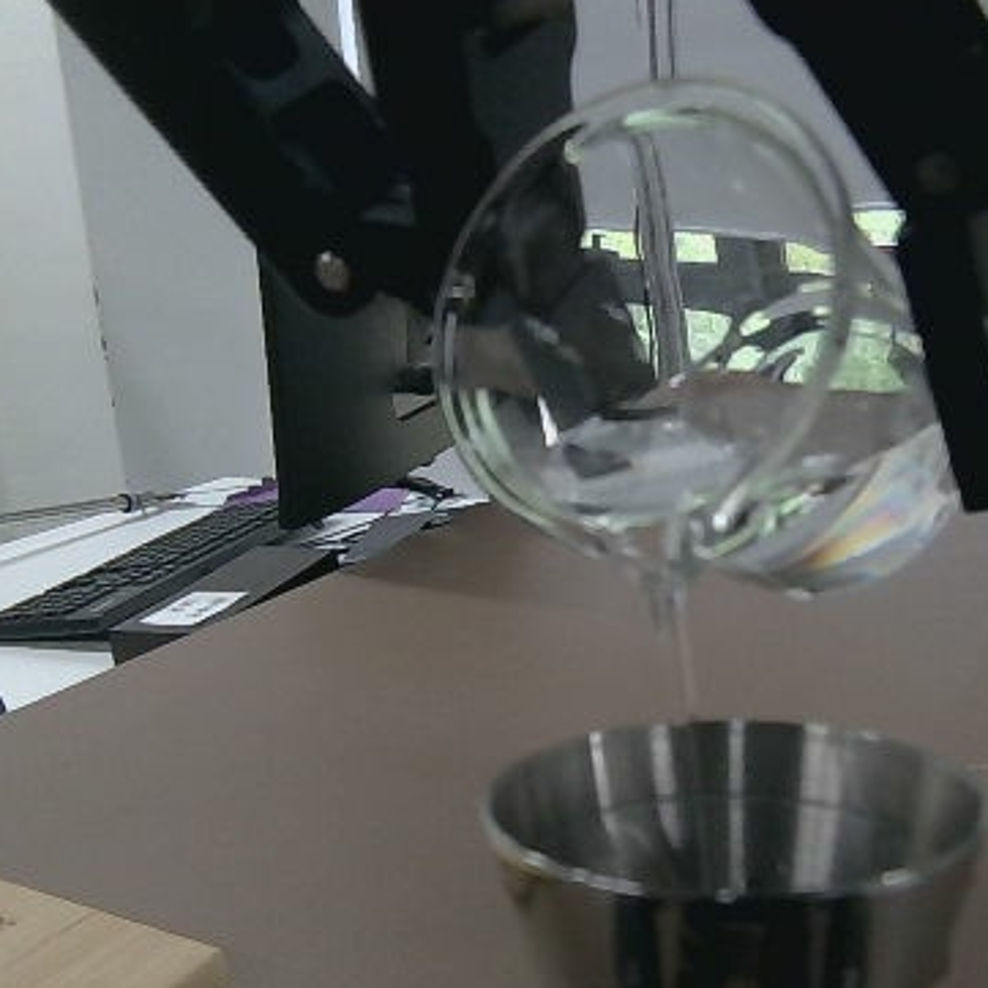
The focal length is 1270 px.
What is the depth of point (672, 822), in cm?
13.5
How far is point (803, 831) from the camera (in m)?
0.14
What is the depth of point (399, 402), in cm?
112.7
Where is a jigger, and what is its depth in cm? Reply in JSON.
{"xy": [781, 929], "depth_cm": 10.0}
